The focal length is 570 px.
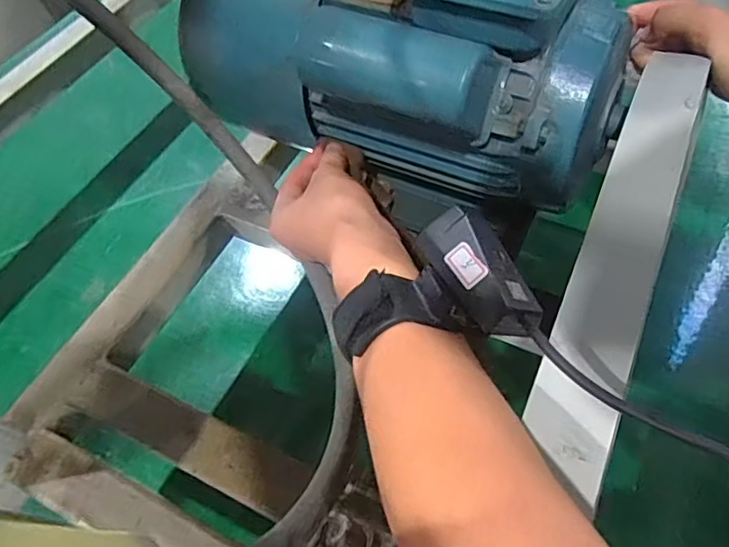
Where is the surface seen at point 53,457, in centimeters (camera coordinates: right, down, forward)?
(-22.8, 13.5, 47.5)

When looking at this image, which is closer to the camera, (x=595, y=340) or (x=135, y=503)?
(x=595, y=340)

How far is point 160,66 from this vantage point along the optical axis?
402 millimetres

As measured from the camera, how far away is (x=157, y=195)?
788 mm

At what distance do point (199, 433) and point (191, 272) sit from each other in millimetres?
169

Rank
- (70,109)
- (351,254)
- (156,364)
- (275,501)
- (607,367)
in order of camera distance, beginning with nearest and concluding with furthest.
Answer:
(607,367), (351,254), (275,501), (156,364), (70,109)

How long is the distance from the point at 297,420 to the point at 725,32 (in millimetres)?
500

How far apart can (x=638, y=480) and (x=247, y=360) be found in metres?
0.408

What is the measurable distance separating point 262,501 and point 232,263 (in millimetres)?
360

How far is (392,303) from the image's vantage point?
0.271 meters

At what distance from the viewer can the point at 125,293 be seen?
0.553 m

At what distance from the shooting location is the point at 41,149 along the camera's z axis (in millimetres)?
847

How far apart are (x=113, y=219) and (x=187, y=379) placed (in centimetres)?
27.2

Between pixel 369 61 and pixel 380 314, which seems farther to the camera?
pixel 369 61

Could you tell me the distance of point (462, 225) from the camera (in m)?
0.278

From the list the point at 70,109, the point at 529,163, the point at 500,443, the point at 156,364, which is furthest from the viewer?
the point at 70,109

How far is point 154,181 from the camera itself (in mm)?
802

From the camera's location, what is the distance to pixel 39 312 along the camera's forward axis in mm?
752

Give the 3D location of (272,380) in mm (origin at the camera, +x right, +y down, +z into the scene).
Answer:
(-92, 111, 631)

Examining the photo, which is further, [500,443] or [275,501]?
[275,501]

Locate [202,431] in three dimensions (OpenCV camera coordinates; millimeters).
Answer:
(-118, 117, 460)

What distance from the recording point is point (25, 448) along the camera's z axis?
0.480 metres

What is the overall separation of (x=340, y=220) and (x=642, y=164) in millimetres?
176
